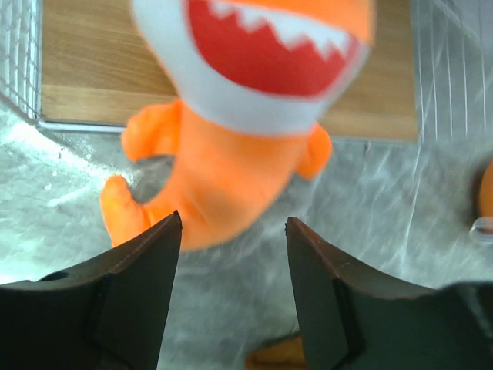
[request] What's the forward offset of the orange shark at 256,68 from the fingertips along the tool axis in centimeters? Reply in plain English.
[reply] The approach depth from the fingertips to the orange shark at 256,68 is about 3 cm.
[request] Quick one: lateral offset from the jaws to the orange shark at 256,68 in centimeters? Reply in plain English.
[reply] The horizontal offset in the image from the tool tip to the orange shark at 256,68 is 1 cm right.
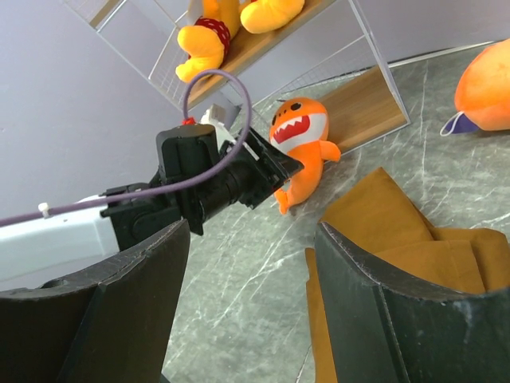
[request] What's the forward offset of the yellow toy at 205,39 from the fingertips along the tool axis in centimeters? Reply in plain English.
[reply] The approach depth from the fingertips to the yellow toy at 205,39 is about 38 cm.
[request] Quick one: lateral offset from the jaws to the brown cloth at 460,259 in centimeters? Reply in plain English.
[reply] The horizontal offset in the image from the tool tip to the brown cloth at 460,259 is 21 cm right.
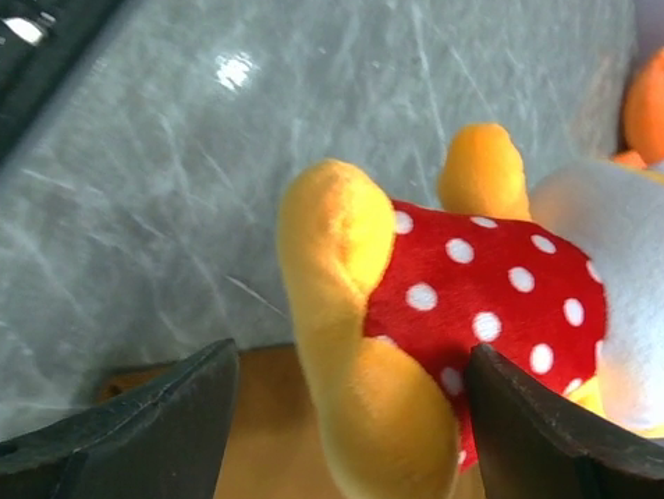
[request] What's the forward offset of the yellow toy at 610,279 from the fingertips along the tool axis in centimeters? Reply in plain English.
[reply] The approach depth from the fingertips to the yellow toy at 610,279 is about 3 cm.
[request] Quick one: lateral offset from the jaws to the yellow toy at 610,279 in centimeters? Reply in plain English.
[reply] The horizontal offset in the image from the tool tip to the yellow toy at 610,279 is 8 cm right.
